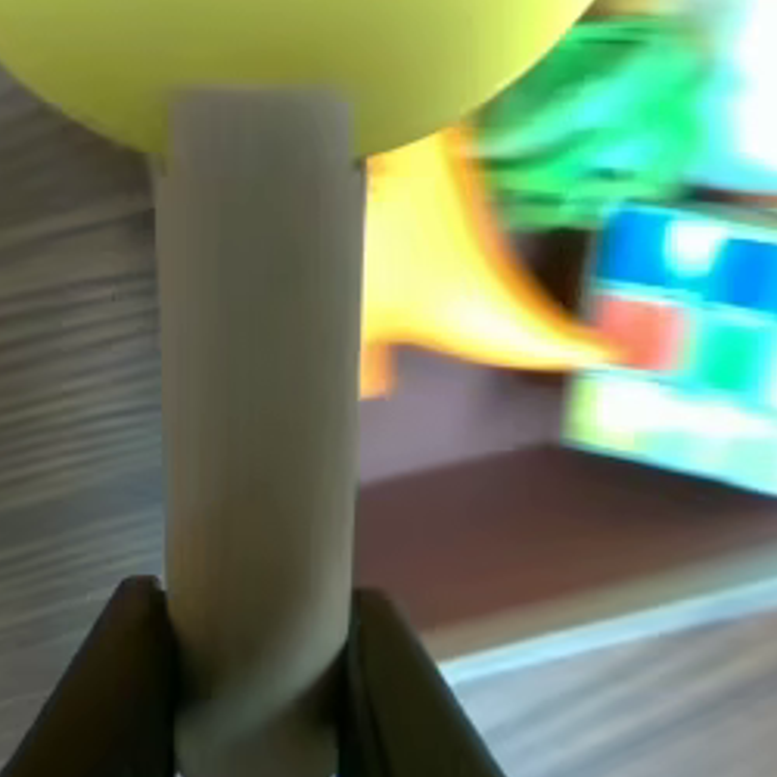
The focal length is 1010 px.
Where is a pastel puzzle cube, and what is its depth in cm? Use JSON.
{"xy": [753, 321], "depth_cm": 21.1}
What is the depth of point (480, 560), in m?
0.223
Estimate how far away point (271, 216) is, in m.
0.066
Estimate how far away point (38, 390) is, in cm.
26.3
